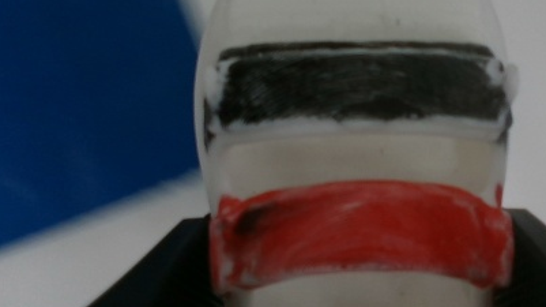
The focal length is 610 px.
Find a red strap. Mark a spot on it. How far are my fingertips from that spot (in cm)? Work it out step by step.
Where the fingertips would meet: pixel (376, 256), depth ≈ 11.9 cm
Red strap: pixel (351, 225), depth ≈ 8.1 cm
Ahead = object depth - fingertip depth = 8.1 - 11.9 = -3.8 cm
Right of the fingertips ≈ -0.6 cm
Down from the fingertips ≈ -1.4 cm
Straight-line distance = sqrt(ahead^2 + right^2 + down^2) = sqrt((-3.8)^2 + (-0.6)^2 + (-1.4)^2) = 4.1 cm
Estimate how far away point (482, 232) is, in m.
0.089
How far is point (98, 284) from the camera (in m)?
0.212
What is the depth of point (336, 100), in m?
0.086
